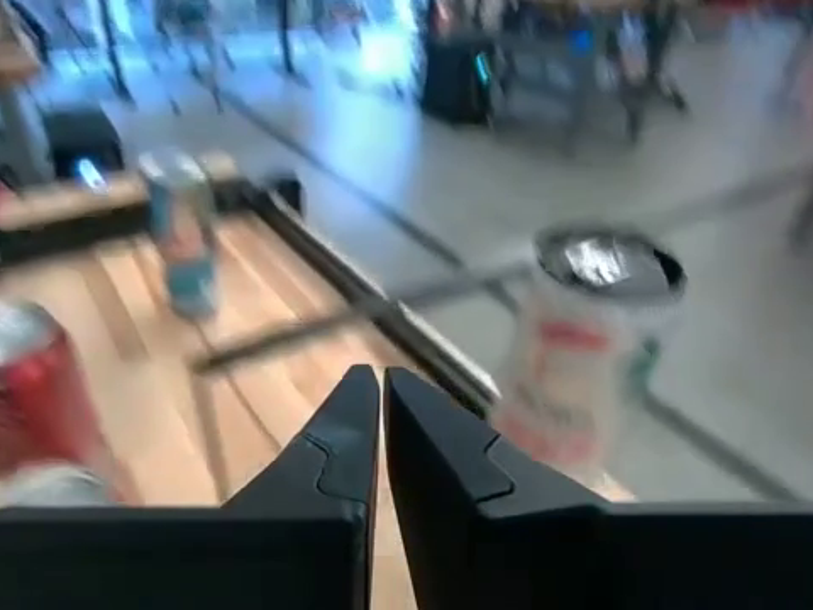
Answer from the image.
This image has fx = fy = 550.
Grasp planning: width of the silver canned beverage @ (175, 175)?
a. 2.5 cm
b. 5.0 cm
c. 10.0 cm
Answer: b
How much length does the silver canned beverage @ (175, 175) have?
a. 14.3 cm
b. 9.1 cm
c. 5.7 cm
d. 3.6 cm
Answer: a
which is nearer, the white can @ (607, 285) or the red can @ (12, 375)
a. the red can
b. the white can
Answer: b
